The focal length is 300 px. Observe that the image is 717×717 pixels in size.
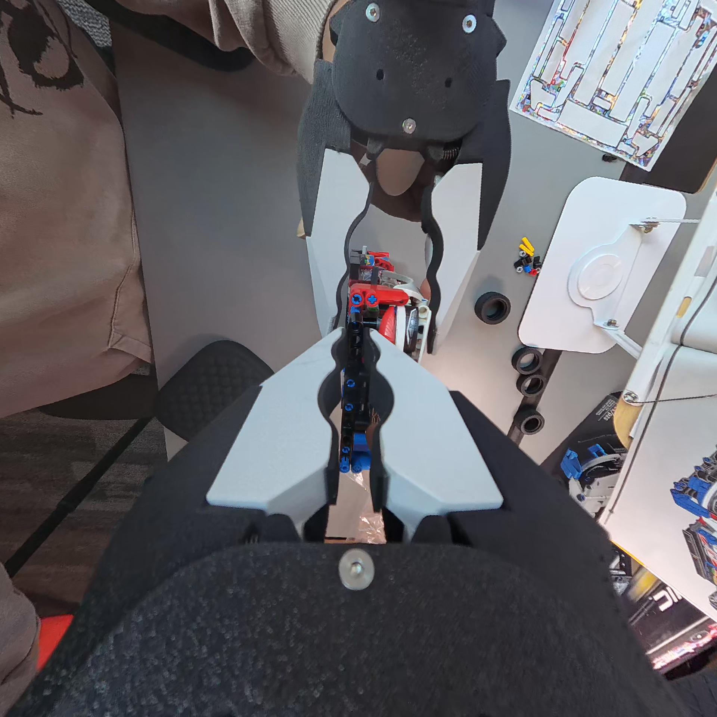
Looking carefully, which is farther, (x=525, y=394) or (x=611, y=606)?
(x=525, y=394)

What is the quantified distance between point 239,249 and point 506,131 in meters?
0.325

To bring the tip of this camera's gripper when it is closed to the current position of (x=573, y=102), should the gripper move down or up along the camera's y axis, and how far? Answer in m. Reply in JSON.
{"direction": "up", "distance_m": 0.274}

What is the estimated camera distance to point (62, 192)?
27.3 centimetres

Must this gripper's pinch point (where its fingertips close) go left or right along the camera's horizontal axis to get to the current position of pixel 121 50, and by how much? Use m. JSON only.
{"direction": "left", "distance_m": 0.233}

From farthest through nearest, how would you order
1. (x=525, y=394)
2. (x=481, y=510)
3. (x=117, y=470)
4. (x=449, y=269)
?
(x=117, y=470) → (x=525, y=394) → (x=449, y=269) → (x=481, y=510)

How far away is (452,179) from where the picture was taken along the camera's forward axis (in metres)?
0.148

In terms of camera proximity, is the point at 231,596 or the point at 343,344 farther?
the point at 343,344

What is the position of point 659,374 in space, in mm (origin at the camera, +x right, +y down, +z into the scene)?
(292, 16, 292)

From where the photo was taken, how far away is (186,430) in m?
0.464

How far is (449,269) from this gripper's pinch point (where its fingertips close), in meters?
0.060

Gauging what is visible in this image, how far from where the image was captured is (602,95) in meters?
0.338

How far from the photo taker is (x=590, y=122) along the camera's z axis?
34.8cm

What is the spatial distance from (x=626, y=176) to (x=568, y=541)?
50.7 centimetres

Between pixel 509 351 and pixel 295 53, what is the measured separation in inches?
16.94

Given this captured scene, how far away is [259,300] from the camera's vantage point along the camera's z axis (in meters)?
0.408

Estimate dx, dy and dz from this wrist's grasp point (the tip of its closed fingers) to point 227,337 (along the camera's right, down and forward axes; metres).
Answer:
(-0.186, -0.016, 0.274)

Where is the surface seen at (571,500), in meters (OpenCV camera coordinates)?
(0.045, 0.030, 0.064)

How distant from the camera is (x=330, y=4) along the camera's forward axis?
16.4 centimetres

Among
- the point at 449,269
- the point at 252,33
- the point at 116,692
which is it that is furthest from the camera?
the point at 252,33

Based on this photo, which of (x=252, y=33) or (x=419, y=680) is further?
(x=252, y=33)

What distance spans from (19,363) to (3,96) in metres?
0.213

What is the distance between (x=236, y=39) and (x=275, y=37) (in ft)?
0.227

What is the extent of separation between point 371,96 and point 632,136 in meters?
0.415

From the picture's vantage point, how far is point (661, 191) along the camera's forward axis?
1.251 ft

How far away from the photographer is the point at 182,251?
37.6cm

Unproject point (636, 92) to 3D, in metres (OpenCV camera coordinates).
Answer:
(0.313, -0.299, 0.339)
